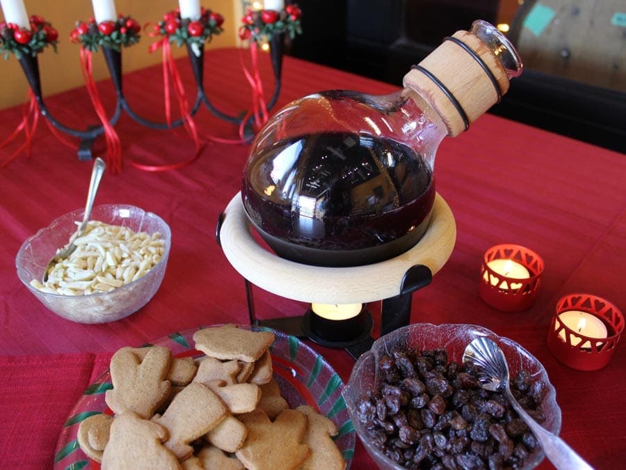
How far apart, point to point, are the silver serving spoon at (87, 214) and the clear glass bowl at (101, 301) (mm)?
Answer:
123 mm
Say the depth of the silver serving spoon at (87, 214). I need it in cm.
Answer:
78.1 cm
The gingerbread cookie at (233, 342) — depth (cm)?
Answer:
62.0 cm
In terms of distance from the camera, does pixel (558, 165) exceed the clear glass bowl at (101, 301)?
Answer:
yes
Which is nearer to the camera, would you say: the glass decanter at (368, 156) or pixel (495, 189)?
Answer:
the glass decanter at (368, 156)
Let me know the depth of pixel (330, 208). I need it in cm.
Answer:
59.1 cm
